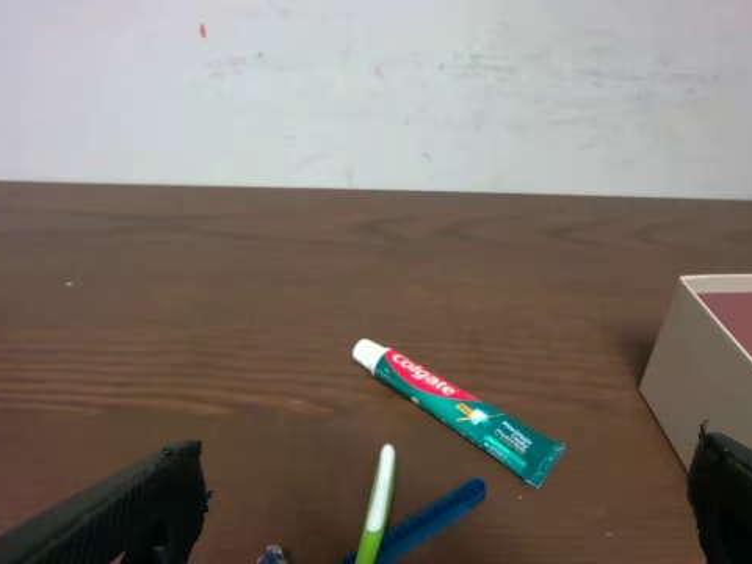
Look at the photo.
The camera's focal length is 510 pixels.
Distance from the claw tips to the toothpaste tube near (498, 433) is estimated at 0.206 metres.
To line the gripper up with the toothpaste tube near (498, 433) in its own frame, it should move 0.036 metres to the right and 0.133 metres down.
